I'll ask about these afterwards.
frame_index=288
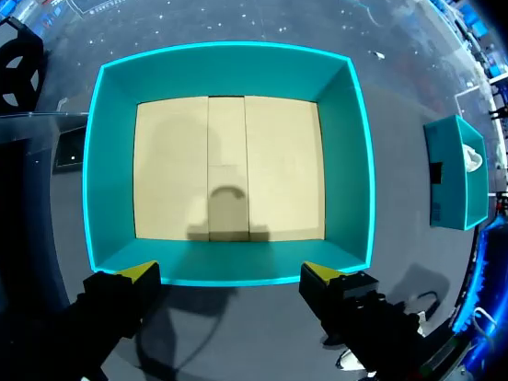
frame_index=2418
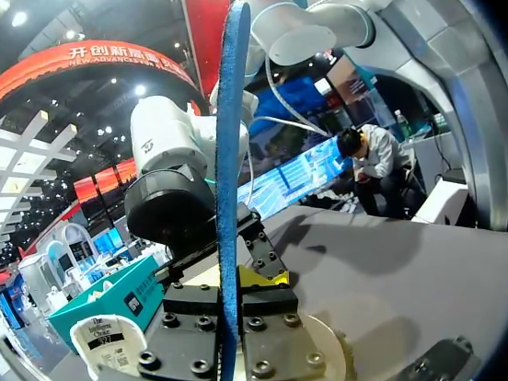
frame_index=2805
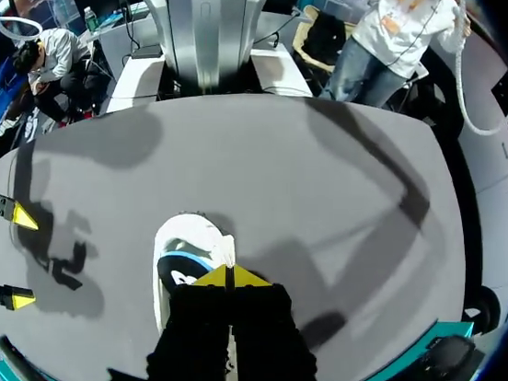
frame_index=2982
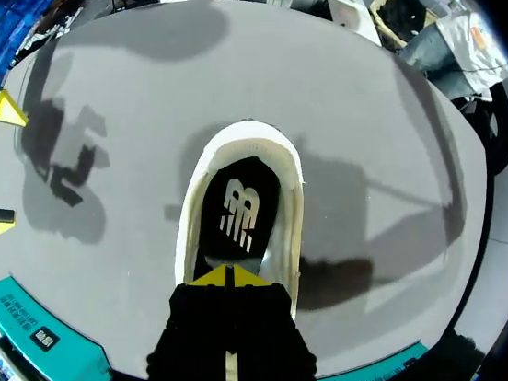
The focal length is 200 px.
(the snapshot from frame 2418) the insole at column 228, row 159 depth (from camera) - 3 inches
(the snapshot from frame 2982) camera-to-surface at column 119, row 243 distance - 7 inches
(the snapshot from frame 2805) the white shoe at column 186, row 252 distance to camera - 6 inches
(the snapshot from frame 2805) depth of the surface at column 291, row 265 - 10 inches
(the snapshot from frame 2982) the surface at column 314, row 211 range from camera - 8 inches
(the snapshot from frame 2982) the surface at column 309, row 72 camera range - 8 inches
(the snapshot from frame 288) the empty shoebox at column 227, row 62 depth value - 9 inches
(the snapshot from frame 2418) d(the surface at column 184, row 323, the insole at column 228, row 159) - 3 inches
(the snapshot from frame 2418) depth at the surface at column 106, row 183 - 208 inches
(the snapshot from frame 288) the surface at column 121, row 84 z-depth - 9 inches
